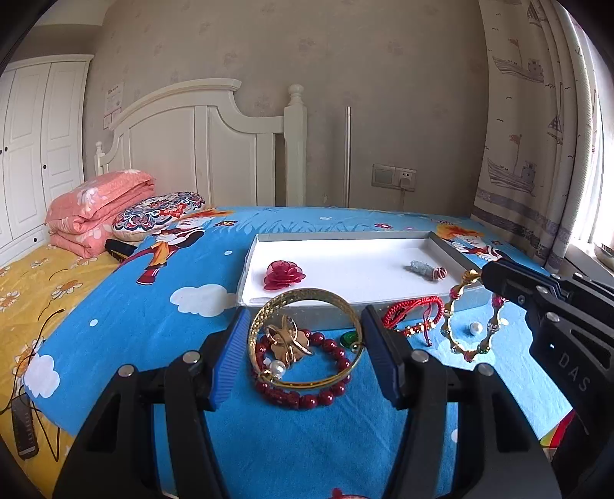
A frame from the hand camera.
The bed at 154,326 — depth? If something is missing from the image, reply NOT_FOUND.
The bed at 154,326 sits about 20.1 centimetres away.

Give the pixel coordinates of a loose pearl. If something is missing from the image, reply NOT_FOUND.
476,327

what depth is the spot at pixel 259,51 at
I'd say 74.0 centimetres.

